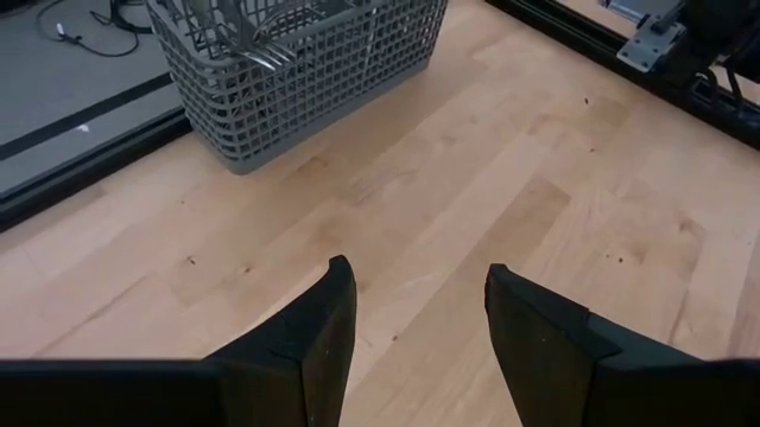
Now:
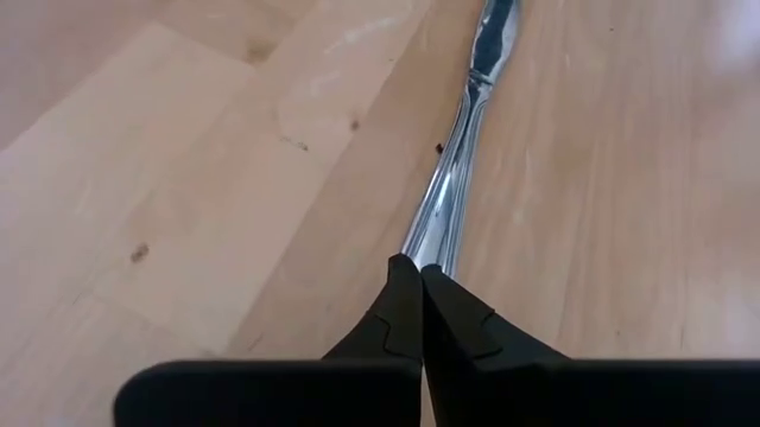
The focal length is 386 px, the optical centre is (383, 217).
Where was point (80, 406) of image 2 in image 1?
out of view
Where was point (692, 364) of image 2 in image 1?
on the gripper
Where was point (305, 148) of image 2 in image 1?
[371, 346]
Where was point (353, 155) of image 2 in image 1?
[391, 355]
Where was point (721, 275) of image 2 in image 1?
out of view
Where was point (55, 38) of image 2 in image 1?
[284, 270]
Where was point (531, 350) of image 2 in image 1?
on the gripper
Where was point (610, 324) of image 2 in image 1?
out of view
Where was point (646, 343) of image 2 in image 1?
out of view
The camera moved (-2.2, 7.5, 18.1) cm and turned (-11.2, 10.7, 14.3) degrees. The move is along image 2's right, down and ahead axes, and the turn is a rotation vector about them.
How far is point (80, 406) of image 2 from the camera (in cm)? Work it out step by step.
Same point in image 1: out of view, so can't triangulate
Estimated depth: about 9.6 cm
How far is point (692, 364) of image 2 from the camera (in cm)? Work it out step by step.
Same point in image 1: it moves with the camera, so can't triangulate
Estimated depth: about 3.5 cm
